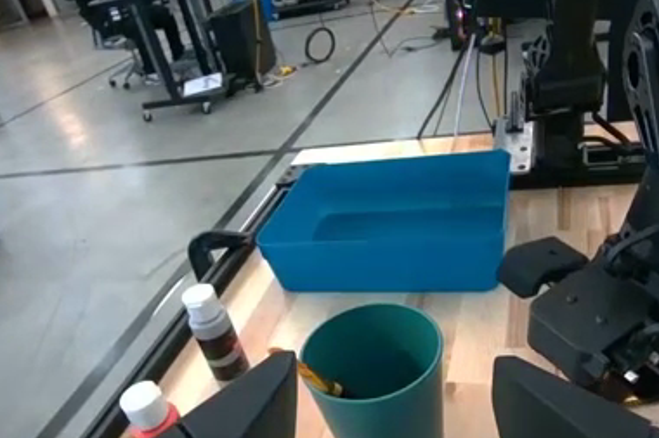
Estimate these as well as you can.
* **forward distance from the jaw tips along the approach axis to the teal cup at (371, 350):** 9.5 inches
